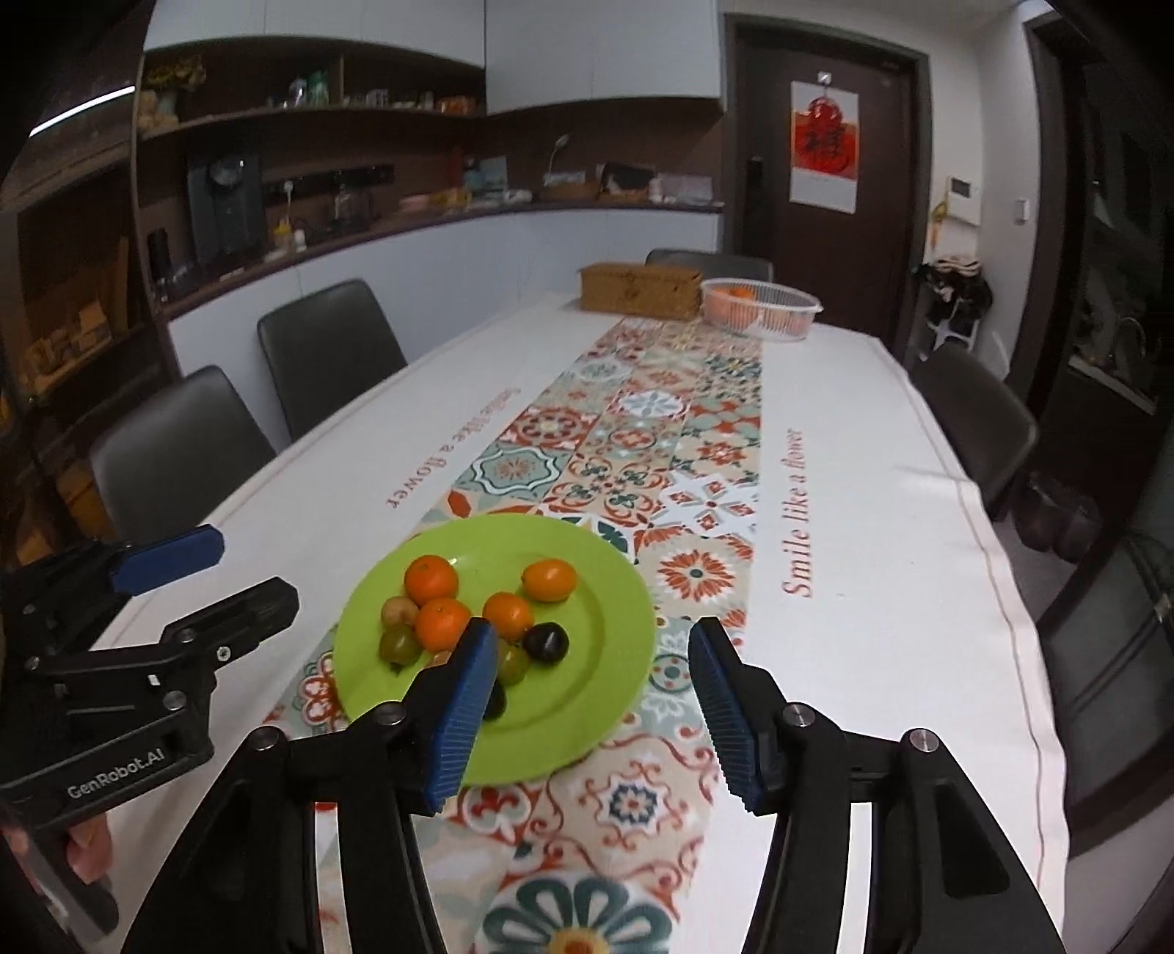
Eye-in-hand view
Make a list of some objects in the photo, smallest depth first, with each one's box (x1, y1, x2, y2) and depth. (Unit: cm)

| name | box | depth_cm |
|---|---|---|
| green plate | [333, 514, 655, 785] | 24.0 |
| white plastic basket | [701, 278, 823, 341] | 75.7 |
| brown woven box | [580, 263, 701, 319] | 87.8 |
| black chair | [258, 280, 406, 440] | 92.6 |
| black chair | [646, 248, 773, 282] | 107.7 |

